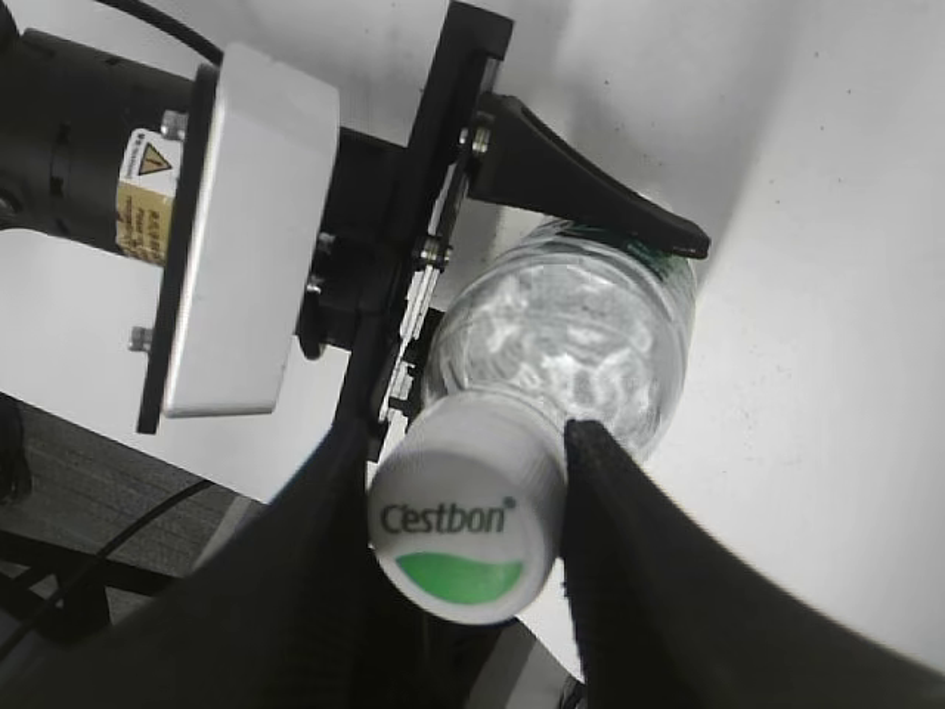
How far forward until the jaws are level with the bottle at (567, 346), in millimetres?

41 mm

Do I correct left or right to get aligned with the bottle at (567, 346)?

Right

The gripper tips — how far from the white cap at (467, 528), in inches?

0.6 in

